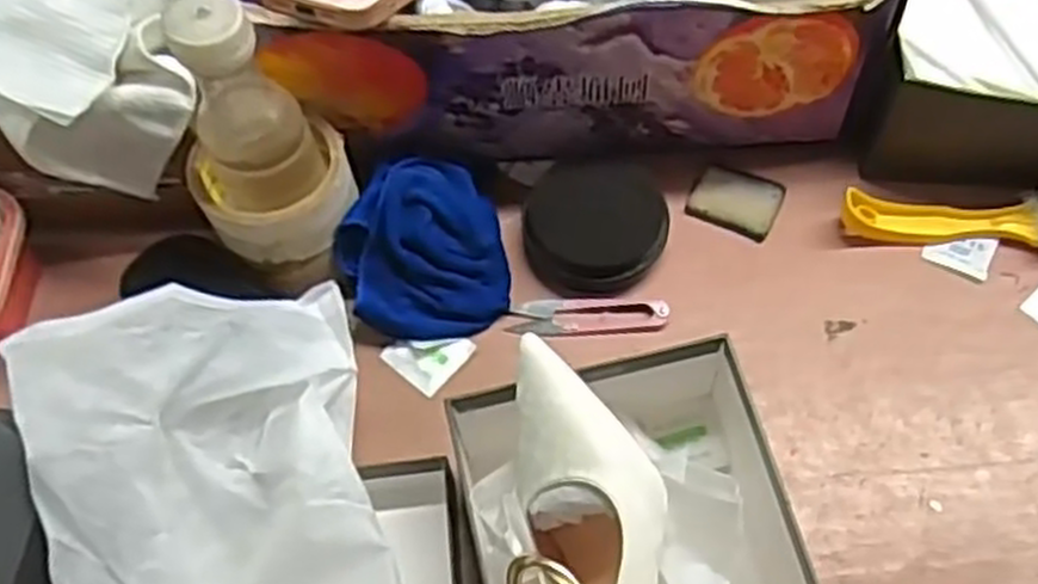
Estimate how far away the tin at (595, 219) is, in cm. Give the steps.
Edges: (521, 228), (669, 228)
True size ≈ 9.7 cm
Size in the image = 669 − 521 = 148 px
Focal length ≈ 950 px
Distance from the camera = focal length × true size / size in the image = 950 × 9.7 / 148 = 62.3 cm
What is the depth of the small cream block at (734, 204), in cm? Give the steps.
Edges: (694, 183), (777, 216)
True size ≈ 6.1 cm
Size in the image = √((777 − 694)² + (216 − 183)²) = 89 px
Distance from the camera = focal length × true size / size in the image = 950 × 6.1 / 89 = 65.1 cm
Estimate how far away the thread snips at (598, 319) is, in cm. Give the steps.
Edges: (507, 318), (669, 316)
True size ≈ 10.4 cm
Size in the image = √((669 − 507)² + (318 − 316)²) = 162 px
Distance from the camera = focal length × true size / size in the image = 950 × 10.4 / 162 = 61.0 cm
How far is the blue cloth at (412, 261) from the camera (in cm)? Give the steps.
Edges: (421, 157), (421, 342)
True size ≈ 11.4 cm
Size in the image = 342 − 157 = 185 px
Distance from the camera = focal length × true size / size in the image = 950 × 11.4 / 185 = 58.5 cm
